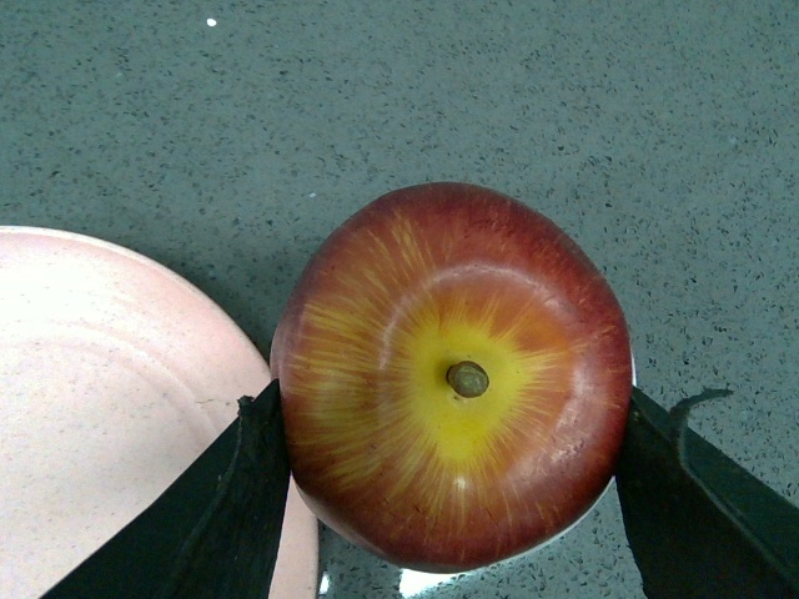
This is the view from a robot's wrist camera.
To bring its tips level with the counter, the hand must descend 96 mm.
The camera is 197 mm above the counter.
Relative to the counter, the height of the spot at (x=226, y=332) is 26 mm.
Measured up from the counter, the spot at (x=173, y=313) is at 21 mm.
